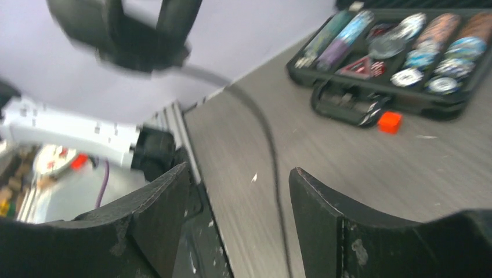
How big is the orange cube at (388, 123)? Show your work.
Real span ~ 3.4 cm
Edges: (386, 132), (393, 112)
Apparent span = sqrt((393 - 386)**2 + (132 - 112)**2) = 21 px
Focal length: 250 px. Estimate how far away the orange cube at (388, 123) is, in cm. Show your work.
Distance = focal length * real span / apparent span = 250 * 3.4 / 21 = 40.5 cm
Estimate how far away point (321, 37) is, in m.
0.559
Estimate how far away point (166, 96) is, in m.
0.755
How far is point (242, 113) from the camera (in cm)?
62.0
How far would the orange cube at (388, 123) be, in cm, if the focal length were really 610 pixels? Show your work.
Distance = focal length * real span / apparent span = 610 * 3.4 / 21 = 98.8 cm
